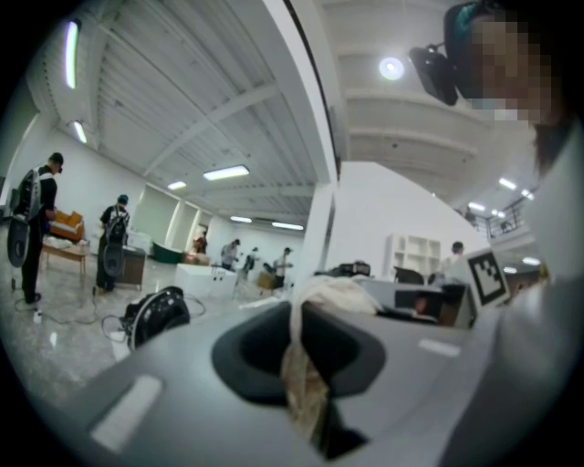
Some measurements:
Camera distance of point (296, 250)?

5.42 m

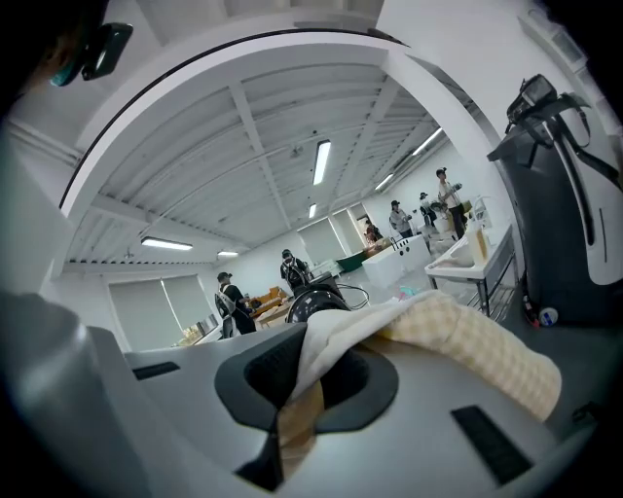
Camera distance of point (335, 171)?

3.39 m

